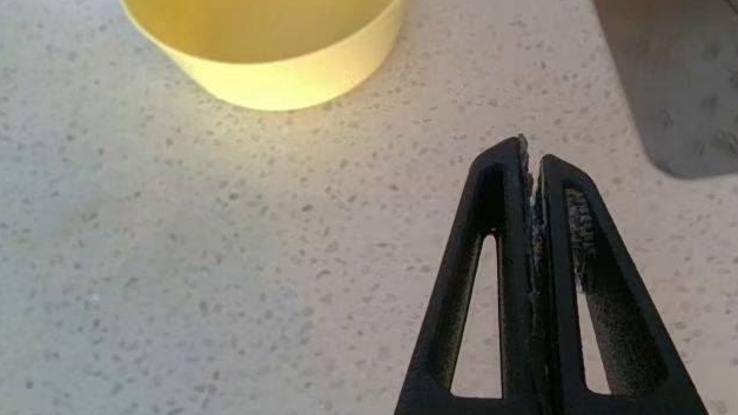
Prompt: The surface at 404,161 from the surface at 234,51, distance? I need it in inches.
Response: That's roughly 3.6in.

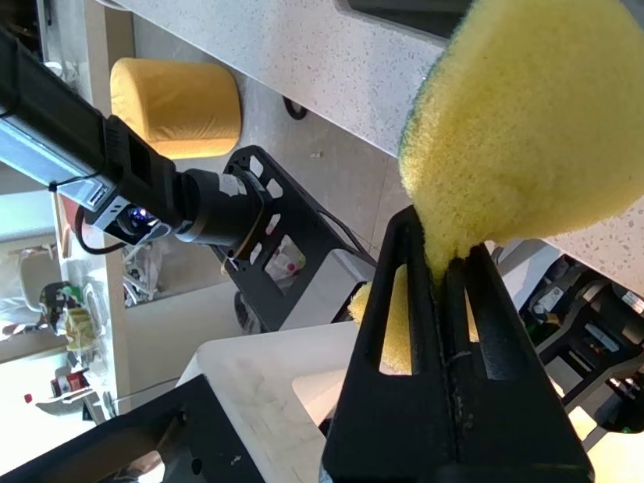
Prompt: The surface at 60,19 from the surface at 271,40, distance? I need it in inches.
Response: That's roughly 36.3in.

